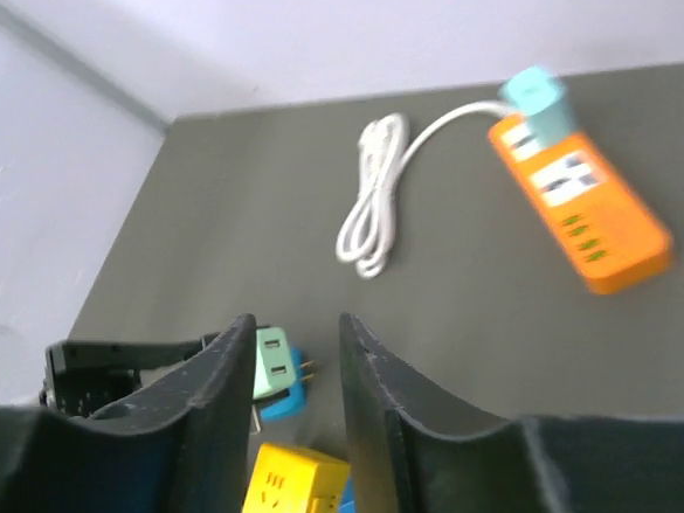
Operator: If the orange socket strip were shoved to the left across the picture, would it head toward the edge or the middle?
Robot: the middle
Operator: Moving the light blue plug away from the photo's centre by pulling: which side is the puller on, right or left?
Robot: right
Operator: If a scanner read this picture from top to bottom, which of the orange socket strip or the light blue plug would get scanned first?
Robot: the light blue plug
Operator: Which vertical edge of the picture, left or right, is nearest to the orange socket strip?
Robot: right
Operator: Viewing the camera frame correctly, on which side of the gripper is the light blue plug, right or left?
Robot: right
